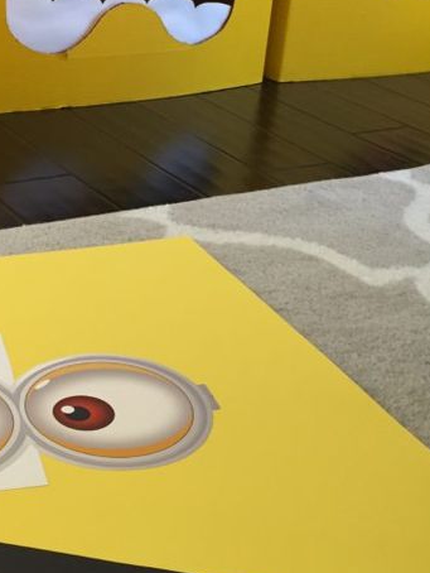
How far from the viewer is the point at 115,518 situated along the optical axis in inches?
22.4

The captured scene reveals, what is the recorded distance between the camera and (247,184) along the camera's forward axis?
3.92 feet

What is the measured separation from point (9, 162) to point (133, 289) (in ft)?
1.34

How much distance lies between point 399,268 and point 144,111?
1.70ft

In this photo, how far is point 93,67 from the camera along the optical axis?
1.39 m

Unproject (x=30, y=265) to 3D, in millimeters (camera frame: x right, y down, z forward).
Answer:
(-145, -16, 839)

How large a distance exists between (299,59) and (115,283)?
2.88 feet

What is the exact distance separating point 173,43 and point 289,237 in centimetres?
51

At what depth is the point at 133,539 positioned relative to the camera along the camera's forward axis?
21.9 inches

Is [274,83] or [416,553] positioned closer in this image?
[416,553]

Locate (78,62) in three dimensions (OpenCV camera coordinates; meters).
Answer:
(-0.18, -0.29, 1.37)

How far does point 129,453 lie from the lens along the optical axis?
2.04ft

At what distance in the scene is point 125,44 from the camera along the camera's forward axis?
1403 millimetres

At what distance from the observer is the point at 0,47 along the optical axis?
1298 mm

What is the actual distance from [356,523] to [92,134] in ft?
2.62

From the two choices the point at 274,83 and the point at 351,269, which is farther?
the point at 274,83

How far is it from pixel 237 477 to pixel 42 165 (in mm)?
640

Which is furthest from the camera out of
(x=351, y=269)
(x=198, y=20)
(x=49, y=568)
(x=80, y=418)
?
(x=198, y=20)

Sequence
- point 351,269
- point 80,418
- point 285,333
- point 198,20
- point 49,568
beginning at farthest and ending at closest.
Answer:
point 198,20 > point 351,269 > point 285,333 > point 80,418 > point 49,568

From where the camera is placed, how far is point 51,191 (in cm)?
111

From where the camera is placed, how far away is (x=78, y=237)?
98cm

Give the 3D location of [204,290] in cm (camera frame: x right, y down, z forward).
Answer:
(-1, 0, 84)

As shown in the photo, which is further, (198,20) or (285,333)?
(198,20)
